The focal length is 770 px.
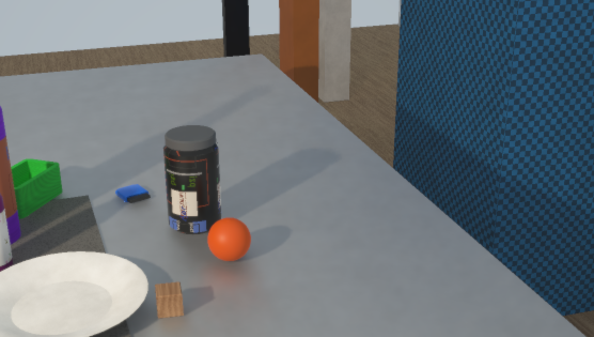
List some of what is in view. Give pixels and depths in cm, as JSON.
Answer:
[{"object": "plate", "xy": [58, 297], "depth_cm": 91.2}, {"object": "cube", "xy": [169, 300], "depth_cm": 87.7}]

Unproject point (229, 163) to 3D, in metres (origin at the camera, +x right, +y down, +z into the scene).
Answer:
(-0.118, -0.009, 1.332)

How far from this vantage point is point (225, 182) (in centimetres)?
125.4

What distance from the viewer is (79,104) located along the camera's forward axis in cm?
165.3

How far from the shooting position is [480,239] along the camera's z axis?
2125 mm

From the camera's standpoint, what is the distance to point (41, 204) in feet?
3.803

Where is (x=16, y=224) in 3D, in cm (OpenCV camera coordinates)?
(-39.1, 7.8, 105.3)

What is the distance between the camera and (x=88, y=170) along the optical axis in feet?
4.269

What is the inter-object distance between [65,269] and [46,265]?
2.5 cm

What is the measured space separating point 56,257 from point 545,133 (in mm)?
1387

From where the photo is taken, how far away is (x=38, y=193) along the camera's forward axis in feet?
3.775

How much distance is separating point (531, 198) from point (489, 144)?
17.9 centimetres

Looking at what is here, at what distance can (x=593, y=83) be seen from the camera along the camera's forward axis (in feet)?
6.463

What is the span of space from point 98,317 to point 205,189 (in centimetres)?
25.2

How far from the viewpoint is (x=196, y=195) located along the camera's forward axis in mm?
1053
